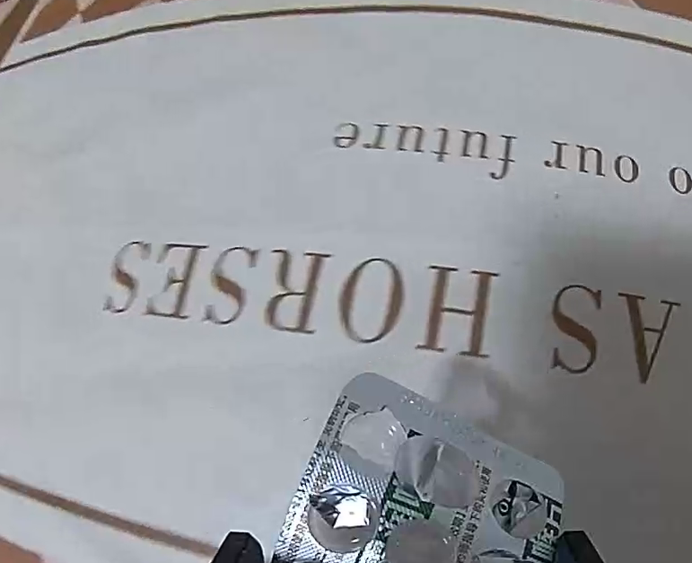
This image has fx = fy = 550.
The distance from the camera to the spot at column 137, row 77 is 9.9 in.
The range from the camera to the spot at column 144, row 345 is 7.5 in.
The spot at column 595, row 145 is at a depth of 7.3 in.
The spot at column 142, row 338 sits 7.6 in from the camera.
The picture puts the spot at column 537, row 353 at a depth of 6.3 in.
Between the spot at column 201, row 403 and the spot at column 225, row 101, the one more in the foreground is the spot at column 201, row 403.
